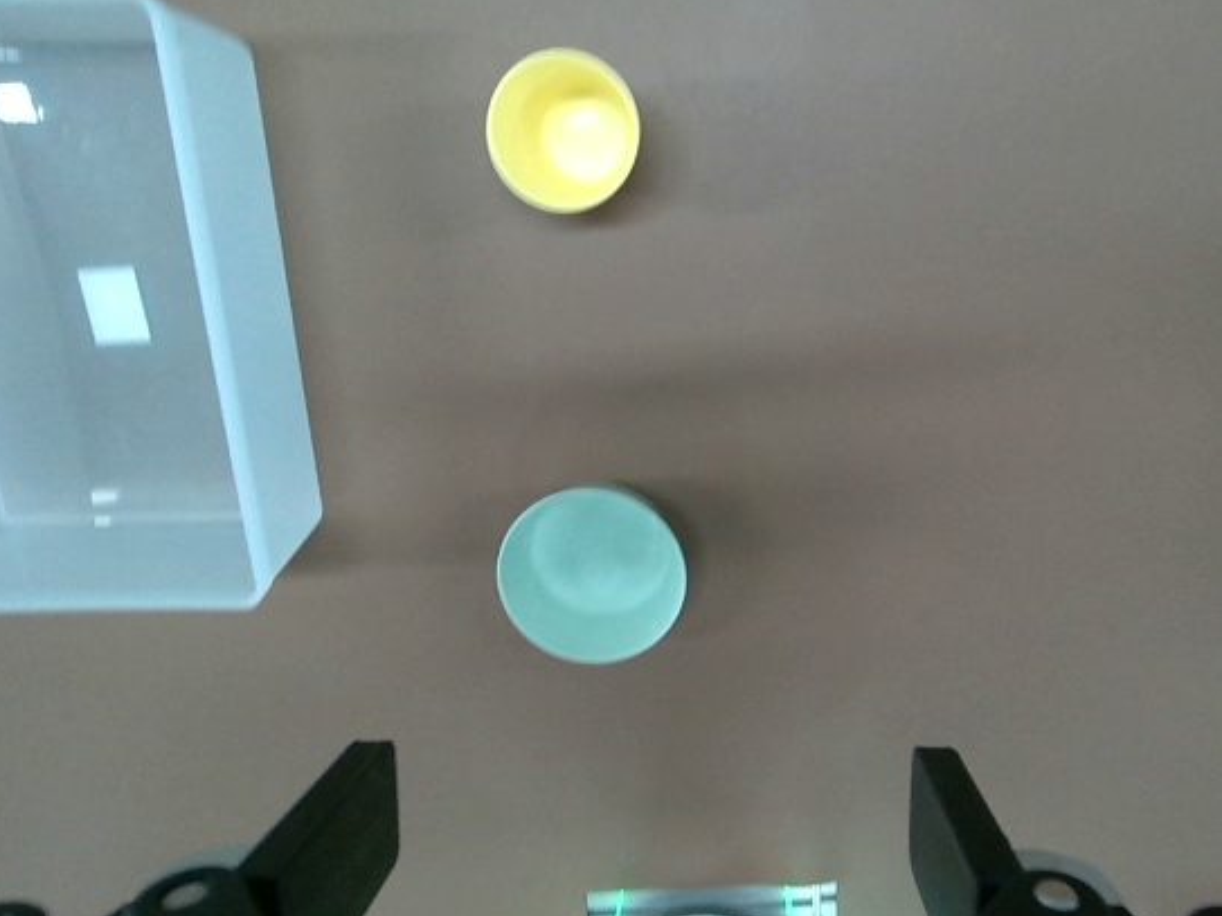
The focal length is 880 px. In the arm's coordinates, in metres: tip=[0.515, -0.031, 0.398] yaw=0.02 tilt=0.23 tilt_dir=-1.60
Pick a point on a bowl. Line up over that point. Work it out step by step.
Bowl: at (563, 127)
Going straight down, the gripper lands at: (703, 328)
Offset right in the image ≈ -0.081 m
Offset up in the image ≈ 0.122 m
Image right, in the arm's axes = (cos(yaw), sin(yaw)) = (cos(0.02), sin(0.02)) = (1.000, 0.020)
Image up, in the arm's axes = (-sin(yaw), cos(yaw)) = (-0.020, 1.000)
Move = offset right * image right + offset up * image up = -0.081 * (1.000, 0.020) + 0.122 * (-0.020, 1.000) = (-0.083, 0.120) m
New position = tip + move = (0.515, -0.031) + (-0.083, 0.120) = (0.432, 0.089) m
Length of the move = sqrt((-0.083)^2 + 0.120^2) = 0.146 m
Already lined up (within 0.02 m)? 0.146 >= 0.02, so no
